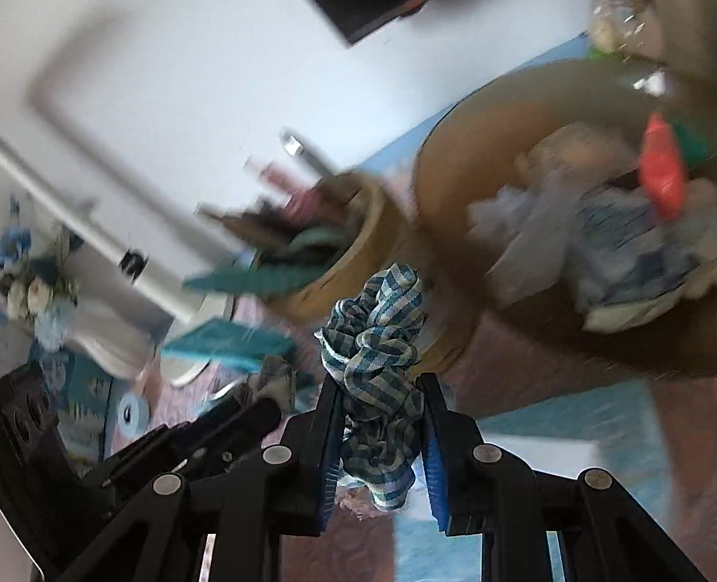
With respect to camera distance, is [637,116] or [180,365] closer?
[637,116]

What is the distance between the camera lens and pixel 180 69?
1.058 ft

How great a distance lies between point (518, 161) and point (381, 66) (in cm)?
21.9

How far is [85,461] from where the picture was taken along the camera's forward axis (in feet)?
1.74

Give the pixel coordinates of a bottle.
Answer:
(680, 0)

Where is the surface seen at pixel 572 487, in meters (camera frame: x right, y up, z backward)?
(0.047, -0.044, -0.062)

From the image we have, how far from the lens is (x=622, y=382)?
6.37 inches

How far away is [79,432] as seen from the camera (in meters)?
0.55

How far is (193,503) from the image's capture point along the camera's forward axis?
0.204ft

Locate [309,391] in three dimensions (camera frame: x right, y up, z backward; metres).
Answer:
(-0.040, -0.082, -0.292)

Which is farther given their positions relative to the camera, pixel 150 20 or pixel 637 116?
pixel 150 20

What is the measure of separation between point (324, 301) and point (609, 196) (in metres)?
0.17

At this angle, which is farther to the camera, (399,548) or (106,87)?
(106,87)

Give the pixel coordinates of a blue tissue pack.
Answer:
(624, 439)

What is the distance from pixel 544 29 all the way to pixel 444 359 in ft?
1.43

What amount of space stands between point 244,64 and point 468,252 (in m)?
0.33

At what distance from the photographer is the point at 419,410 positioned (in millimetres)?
104

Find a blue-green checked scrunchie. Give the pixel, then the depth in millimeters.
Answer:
(378,338), 109 millimeters

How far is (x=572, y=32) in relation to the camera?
33.7 cm

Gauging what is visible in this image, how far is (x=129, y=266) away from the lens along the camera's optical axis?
0.42 m
